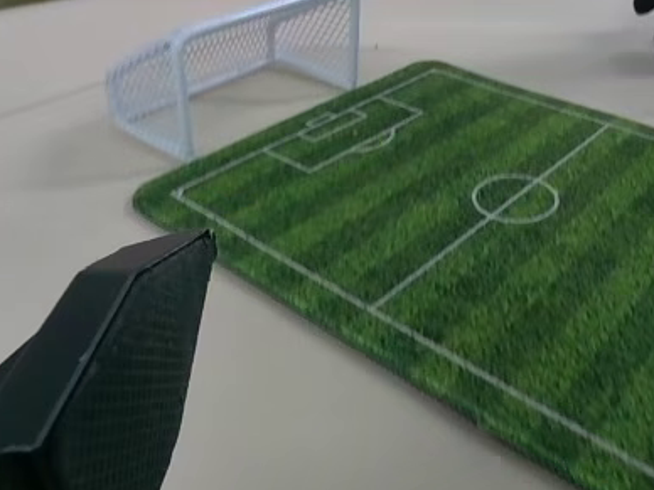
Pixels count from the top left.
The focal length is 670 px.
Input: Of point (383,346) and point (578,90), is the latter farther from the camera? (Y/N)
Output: Y
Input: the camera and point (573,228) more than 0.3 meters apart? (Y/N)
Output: N
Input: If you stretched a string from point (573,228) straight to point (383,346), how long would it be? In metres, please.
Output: ~0.089 meters
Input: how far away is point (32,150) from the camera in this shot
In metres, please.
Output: ~0.302 meters
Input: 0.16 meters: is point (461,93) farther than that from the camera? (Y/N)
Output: Y
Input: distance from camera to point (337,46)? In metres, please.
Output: ~0.382 meters
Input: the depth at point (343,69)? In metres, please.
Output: ~0.354 meters
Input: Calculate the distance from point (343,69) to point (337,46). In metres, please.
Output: ~0.035 meters
